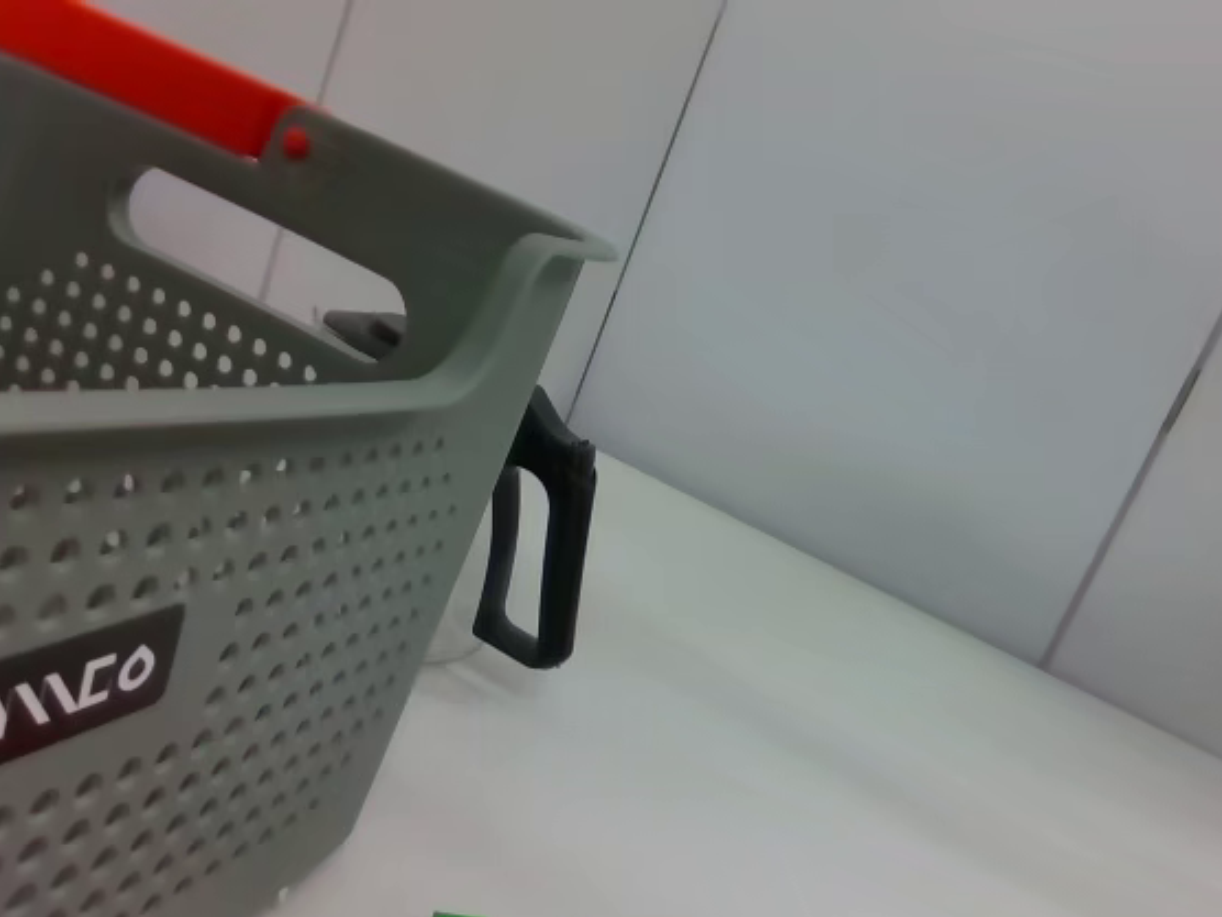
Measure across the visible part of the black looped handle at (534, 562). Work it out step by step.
True size ≈ 10.0 cm
Edge pixels: (520, 661), (556, 415)
Size in pixels = √((556 − 520)² + (661 − 415)²) = 249 px
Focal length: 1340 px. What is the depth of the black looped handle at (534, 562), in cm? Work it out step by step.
Depth = focal length × true size ÷ size in pixels = 1340 × 10.0 ÷ 249 = 53.8 cm
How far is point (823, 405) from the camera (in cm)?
94.9
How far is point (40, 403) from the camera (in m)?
0.193
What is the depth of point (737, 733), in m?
0.602
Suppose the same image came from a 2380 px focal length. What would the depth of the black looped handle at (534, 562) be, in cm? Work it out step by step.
Depth = focal length × true size ÷ size in pixels = 2380 × 10.0 ÷ 249 = 95.6 cm
